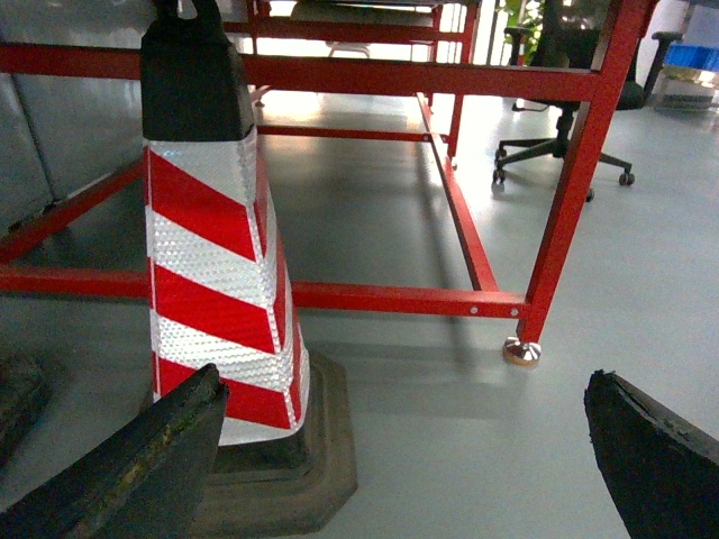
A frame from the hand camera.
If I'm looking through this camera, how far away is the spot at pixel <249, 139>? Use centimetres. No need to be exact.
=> Its depth is about 51 cm.
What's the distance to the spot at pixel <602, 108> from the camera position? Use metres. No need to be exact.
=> I'd say 0.68 m.
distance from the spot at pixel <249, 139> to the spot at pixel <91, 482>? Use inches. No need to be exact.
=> Roughly 19 in.
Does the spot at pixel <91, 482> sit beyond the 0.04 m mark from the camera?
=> Yep
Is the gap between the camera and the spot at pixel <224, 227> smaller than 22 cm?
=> Nope
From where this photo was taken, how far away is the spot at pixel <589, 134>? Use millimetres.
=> Depth: 700 mm.
